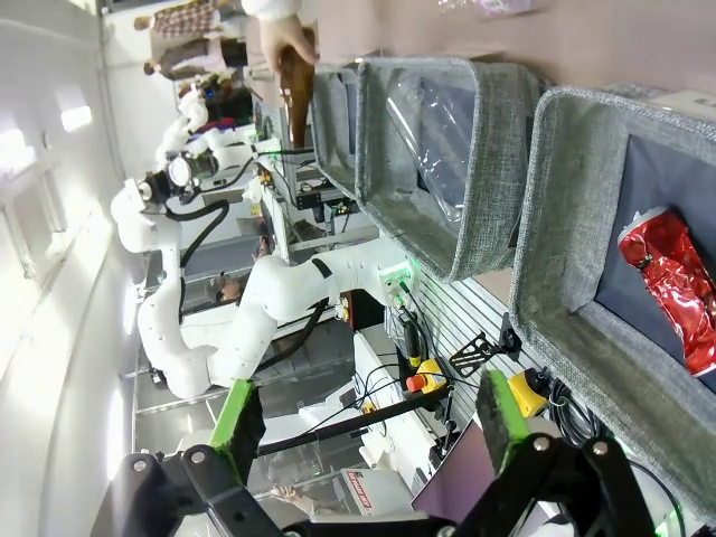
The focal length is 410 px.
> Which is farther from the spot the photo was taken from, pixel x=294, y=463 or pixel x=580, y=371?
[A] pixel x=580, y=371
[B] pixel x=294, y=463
B
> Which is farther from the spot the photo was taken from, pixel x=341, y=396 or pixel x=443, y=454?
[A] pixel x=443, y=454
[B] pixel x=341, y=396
B
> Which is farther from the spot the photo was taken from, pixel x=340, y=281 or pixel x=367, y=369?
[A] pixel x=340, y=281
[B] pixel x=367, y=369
B
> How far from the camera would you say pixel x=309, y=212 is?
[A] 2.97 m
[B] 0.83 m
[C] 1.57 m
A
